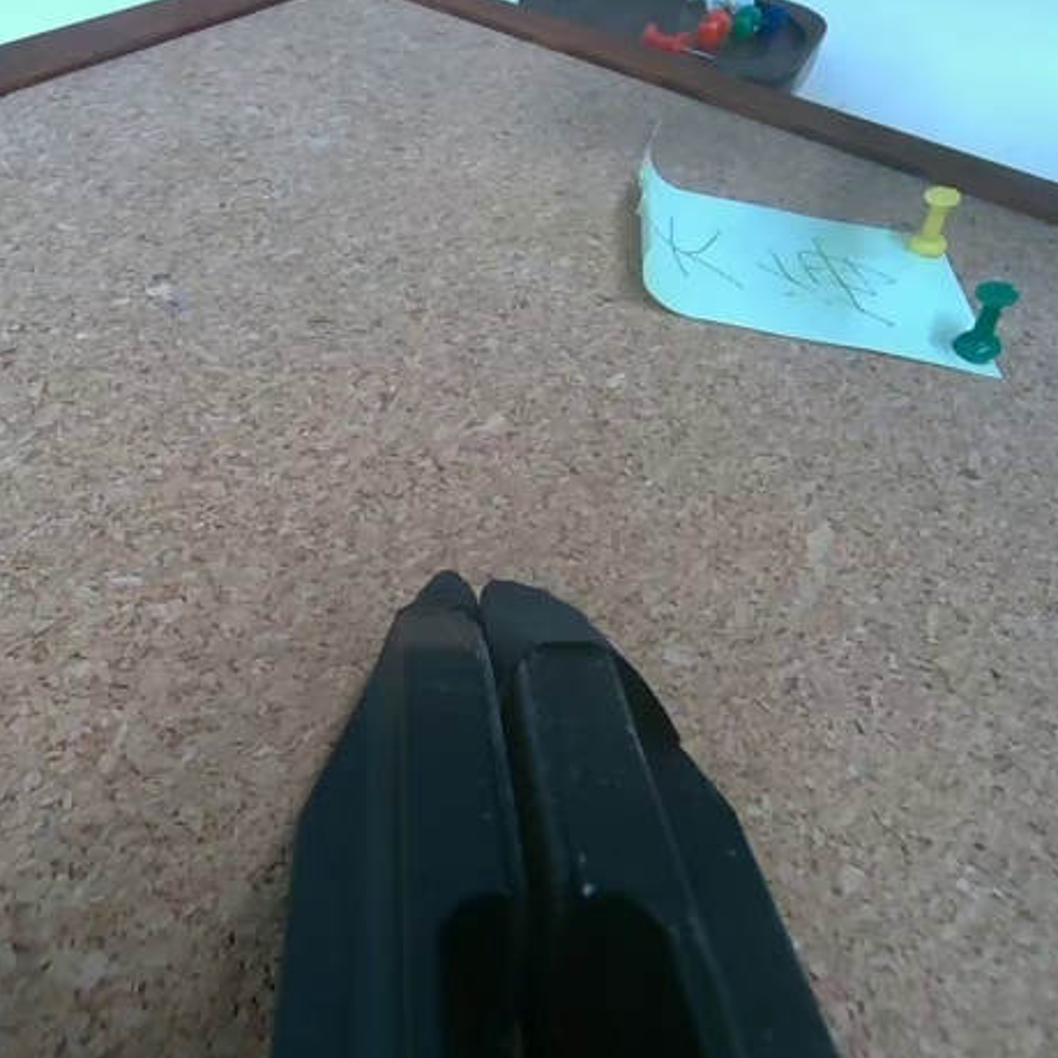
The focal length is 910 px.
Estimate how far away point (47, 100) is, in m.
0.192
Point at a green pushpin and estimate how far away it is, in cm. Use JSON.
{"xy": [980, 344], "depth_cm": 16.0}
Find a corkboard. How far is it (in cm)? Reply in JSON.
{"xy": [93, 390], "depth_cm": 13.0}
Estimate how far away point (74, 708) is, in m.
0.095
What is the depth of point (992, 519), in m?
0.132
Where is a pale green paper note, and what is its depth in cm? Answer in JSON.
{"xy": [734, 263], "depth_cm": 17.5}
